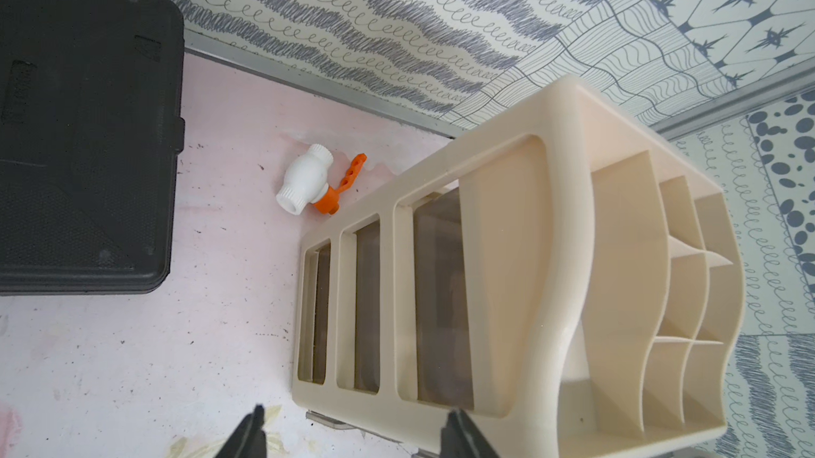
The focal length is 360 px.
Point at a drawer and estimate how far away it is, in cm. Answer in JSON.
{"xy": [514, 261], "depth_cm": 16.5}
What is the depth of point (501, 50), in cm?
44.8
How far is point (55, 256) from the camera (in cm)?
22.2
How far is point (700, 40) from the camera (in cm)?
45.8
